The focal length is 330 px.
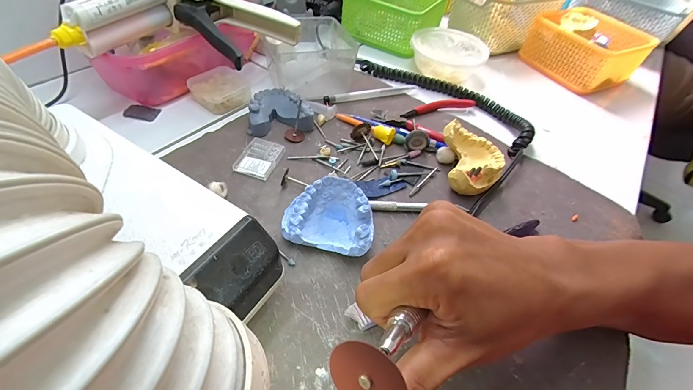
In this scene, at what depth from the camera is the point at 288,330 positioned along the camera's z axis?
0.220 m

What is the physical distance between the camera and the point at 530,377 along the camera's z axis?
0.708 feet

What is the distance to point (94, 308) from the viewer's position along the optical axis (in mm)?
62

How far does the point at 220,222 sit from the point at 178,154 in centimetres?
16.2

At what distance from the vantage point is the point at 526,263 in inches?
6.85

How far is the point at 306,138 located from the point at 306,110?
0.095 ft

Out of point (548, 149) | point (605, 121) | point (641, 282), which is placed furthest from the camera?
point (548, 149)

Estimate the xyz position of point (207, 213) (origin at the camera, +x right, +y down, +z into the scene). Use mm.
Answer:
(-82, 11, 194)

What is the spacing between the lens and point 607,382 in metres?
0.221

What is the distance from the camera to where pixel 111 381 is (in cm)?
6.2

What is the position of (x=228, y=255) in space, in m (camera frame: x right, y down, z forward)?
(-0.065, 0.033, 0.181)

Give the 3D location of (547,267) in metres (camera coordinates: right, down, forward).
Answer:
(0.112, 0.040, 0.183)

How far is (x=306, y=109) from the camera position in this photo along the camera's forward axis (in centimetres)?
34.8

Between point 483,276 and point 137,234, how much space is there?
181 millimetres

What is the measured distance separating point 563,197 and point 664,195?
1837 millimetres

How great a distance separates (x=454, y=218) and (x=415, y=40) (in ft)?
1.169

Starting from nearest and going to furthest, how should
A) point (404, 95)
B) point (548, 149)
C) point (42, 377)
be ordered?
point (42, 377) < point (404, 95) < point (548, 149)

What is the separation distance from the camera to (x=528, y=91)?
21.96 inches

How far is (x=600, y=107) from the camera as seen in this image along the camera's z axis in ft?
1.513

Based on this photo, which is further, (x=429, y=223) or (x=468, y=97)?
(x=468, y=97)

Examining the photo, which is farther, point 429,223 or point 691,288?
point 691,288

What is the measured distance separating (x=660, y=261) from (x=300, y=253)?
24.9 centimetres
